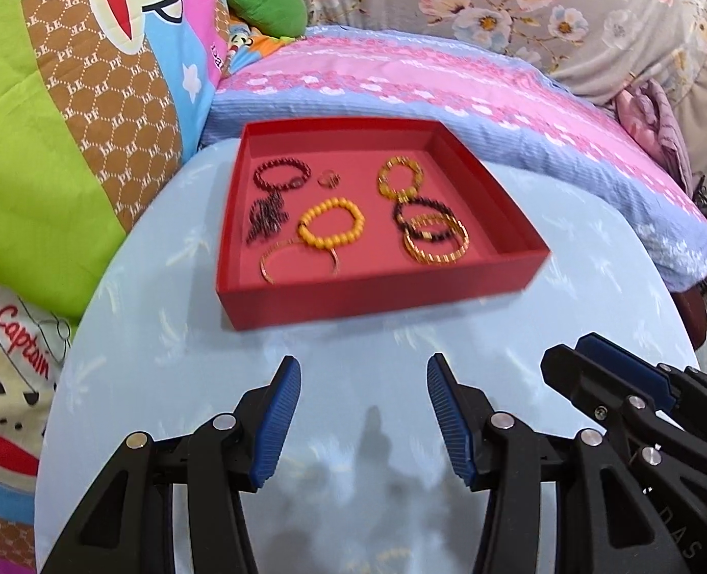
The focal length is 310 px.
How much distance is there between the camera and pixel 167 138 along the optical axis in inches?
11.34

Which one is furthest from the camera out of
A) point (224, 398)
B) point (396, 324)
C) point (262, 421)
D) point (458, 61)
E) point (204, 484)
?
point (458, 61)

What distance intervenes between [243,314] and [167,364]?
70 mm

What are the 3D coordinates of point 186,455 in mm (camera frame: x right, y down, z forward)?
(-46, 47, 69)

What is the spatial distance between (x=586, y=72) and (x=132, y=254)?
1.436 m

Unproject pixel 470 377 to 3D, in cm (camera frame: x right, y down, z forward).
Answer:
(8.0, 6.3, 19.9)

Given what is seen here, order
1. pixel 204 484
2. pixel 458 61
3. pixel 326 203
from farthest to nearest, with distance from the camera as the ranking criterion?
pixel 458 61 → pixel 326 203 → pixel 204 484

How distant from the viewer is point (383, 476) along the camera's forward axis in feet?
0.521

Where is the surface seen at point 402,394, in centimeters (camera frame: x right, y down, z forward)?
(3.1, 6.9, 19.1)

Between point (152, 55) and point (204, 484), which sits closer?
point (204, 484)

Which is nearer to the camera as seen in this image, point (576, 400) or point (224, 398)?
point (576, 400)

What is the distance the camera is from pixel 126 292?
0.215 m

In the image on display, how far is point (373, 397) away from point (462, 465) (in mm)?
122

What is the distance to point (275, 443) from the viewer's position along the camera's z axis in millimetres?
84

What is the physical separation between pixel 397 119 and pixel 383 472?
14.25 inches

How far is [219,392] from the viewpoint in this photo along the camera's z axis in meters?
0.180

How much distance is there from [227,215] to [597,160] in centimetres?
61.0

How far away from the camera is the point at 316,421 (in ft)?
0.580

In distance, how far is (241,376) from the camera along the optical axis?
0.189m

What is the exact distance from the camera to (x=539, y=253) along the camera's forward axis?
0.206 meters

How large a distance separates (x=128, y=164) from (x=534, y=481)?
370 mm

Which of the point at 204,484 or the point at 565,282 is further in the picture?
the point at 565,282

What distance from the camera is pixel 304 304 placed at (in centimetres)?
19.4
